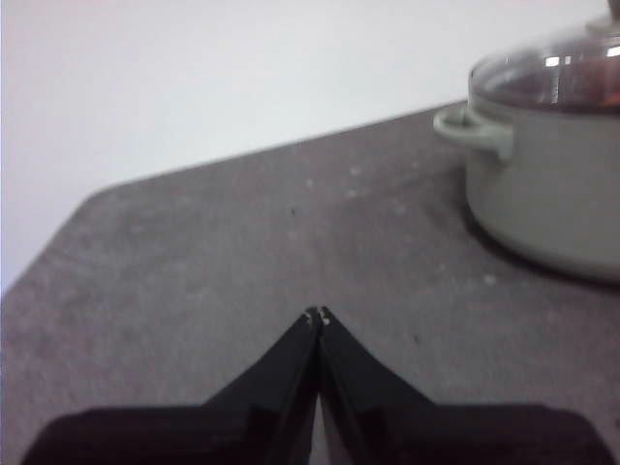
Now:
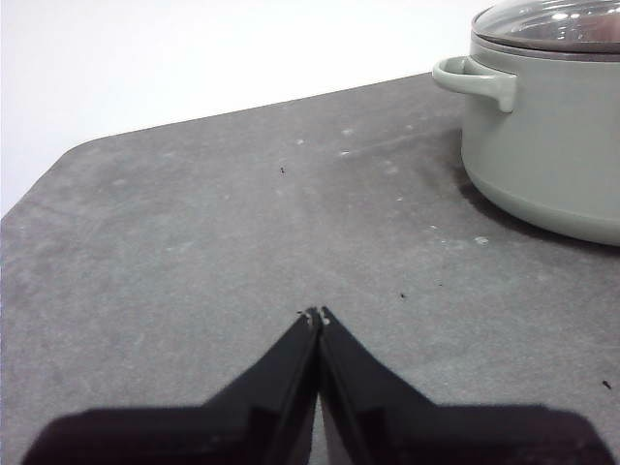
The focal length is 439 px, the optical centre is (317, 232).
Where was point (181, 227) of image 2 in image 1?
[198, 272]
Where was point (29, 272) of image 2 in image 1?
[54, 323]
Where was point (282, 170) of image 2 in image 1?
[293, 211]
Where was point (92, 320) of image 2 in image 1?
[116, 370]
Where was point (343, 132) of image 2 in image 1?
[351, 171]
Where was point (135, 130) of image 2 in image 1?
[150, 175]
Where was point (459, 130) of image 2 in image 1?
[463, 168]
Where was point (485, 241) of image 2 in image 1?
[494, 281]
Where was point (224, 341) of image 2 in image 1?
hidden
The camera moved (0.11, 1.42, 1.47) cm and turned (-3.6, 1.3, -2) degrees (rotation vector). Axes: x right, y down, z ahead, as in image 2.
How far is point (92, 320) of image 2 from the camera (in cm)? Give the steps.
Match in image 1: (116, 370)
Lens distortion: small
Without the rotation = (116, 370) rotated by (3.6, -1.3, 2) degrees = (103, 334)
Shift in y = 334 − 320 = 14 px
Pixels from centre = 334 − 232 = 102 px
Depth = (focal length × move down − pixels from centre × move ahead) / shift = (439 × 1.42 − 102 × 1.47) / 14 = (623.38 − 149.94) / 14 = 473.44 / 14 = 33.8 cm
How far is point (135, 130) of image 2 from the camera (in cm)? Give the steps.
Match in image 1: (150, 175)
Lens distortion: small
Without the rotation = (150, 175) rotated by (3.6, -1.3, 2) degrees = (139, 140)
Shift in y = 140 − 130 = 10 px
Pixels from centre = 140 − 232 = -92 px
Depth = (focal length × move down − pixels from centre × move ahead) / shift = (439 × 1.42 − (-92) × 1.47) / 10 = (623.38 − (-135.24)) / 10 = 758.62 / 10 = 75.9 cm
